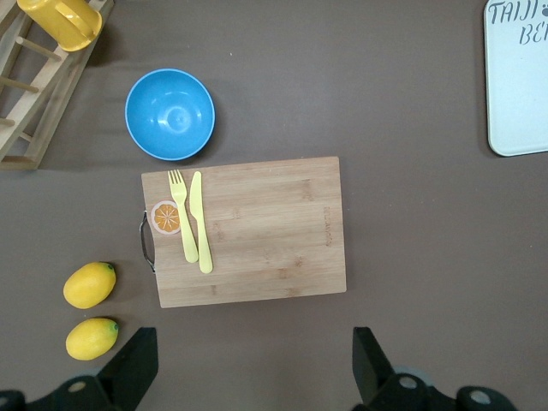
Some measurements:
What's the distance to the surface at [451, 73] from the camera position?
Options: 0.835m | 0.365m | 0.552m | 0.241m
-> 0.552m
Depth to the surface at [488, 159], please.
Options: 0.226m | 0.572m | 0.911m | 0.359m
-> 0.572m
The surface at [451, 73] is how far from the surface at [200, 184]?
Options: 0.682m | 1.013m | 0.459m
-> 0.459m
